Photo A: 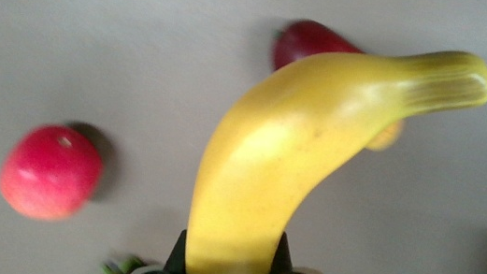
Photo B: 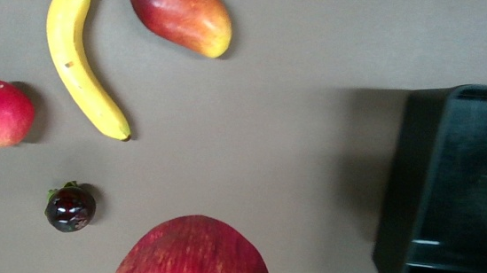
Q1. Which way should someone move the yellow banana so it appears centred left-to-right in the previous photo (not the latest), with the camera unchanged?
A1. left

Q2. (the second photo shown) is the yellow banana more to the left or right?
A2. left

